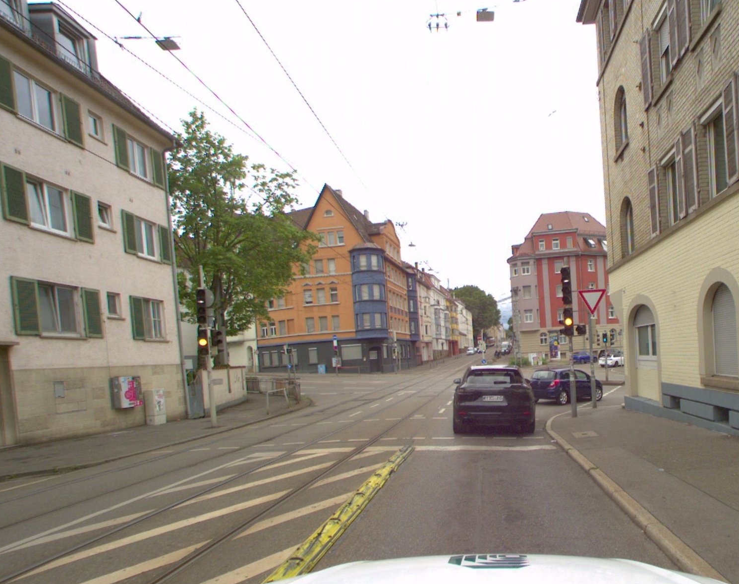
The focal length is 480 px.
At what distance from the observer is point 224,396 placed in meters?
24.6

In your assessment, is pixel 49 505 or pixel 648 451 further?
pixel 49 505

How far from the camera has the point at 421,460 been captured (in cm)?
799

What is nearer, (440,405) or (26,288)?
(26,288)

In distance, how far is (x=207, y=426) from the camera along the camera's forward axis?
16793 millimetres

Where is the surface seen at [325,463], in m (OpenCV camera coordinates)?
(-0.71, 2.89, 8.27)

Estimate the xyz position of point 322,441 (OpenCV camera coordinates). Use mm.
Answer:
(-1005, 3357, 11099)

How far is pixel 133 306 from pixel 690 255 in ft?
58.3

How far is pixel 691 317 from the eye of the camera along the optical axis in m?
8.78

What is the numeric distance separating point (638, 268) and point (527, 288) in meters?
55.2

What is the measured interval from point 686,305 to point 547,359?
191ft

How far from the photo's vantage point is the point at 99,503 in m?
6.92

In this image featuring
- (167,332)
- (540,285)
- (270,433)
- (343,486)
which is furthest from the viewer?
(540,285)

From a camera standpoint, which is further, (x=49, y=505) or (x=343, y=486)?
(x=49, y=505)

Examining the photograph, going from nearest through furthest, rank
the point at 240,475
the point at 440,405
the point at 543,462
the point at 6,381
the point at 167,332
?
the point at 543,462 → the point at 240,475 → the point at 6,381 → the point at 440,405 → the point at 167,332

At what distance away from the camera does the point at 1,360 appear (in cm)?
1456

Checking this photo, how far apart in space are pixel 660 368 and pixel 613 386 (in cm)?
1607

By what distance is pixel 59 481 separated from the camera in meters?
9.14

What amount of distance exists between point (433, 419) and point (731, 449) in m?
8.94

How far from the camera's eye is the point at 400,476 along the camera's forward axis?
6.82 metres

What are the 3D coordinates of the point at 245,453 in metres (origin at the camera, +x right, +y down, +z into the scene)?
(-2.48, 3.34, 10.46)

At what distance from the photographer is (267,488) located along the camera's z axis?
678 cm

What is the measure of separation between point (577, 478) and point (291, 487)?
158 inches
